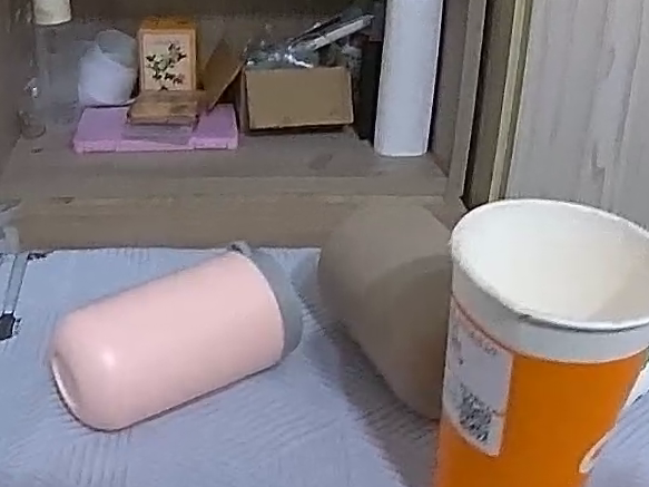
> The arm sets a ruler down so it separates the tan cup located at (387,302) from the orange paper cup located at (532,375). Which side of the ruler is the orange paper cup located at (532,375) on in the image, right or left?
right
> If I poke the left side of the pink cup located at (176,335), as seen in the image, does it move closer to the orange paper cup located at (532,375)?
yes
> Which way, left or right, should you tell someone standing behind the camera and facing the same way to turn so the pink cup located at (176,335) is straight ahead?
left
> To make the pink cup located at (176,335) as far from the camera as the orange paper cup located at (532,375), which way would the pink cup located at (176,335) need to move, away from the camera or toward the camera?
toward the camera
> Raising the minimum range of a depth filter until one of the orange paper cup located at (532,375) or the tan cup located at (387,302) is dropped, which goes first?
the orange paper cup
